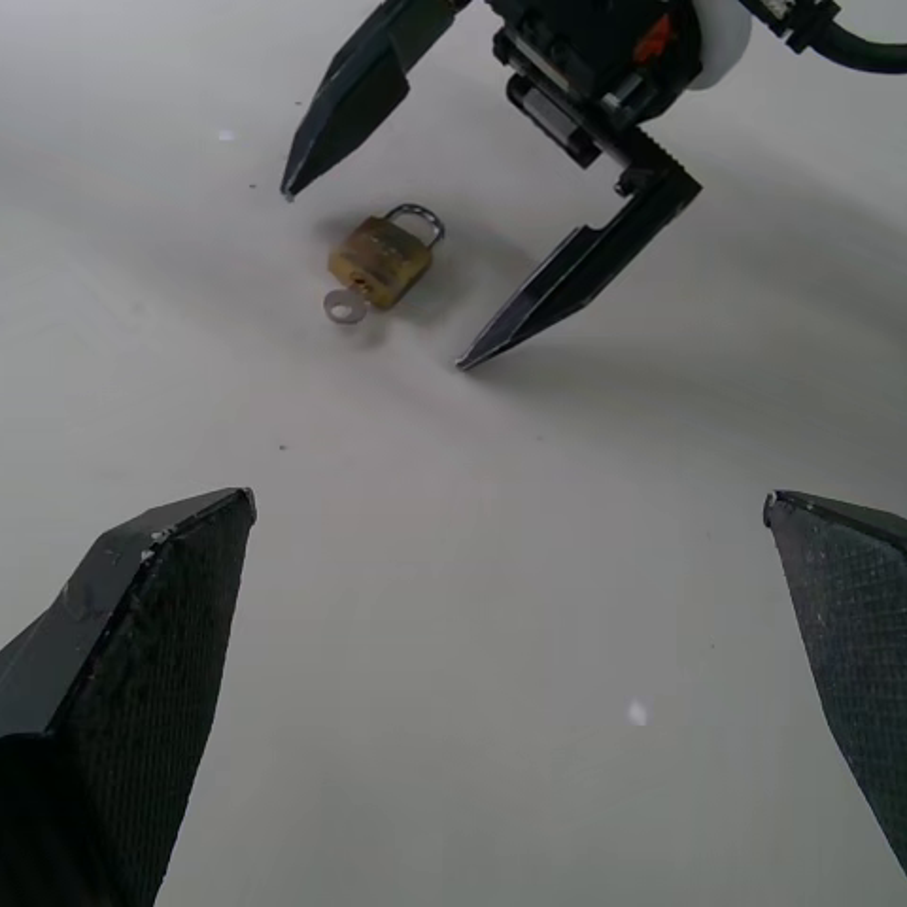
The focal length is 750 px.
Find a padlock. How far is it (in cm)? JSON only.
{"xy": [380, 259], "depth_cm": 22.1}
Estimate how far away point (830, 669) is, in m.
0.09
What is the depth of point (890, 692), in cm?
7.4
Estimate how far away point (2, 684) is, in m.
0.06
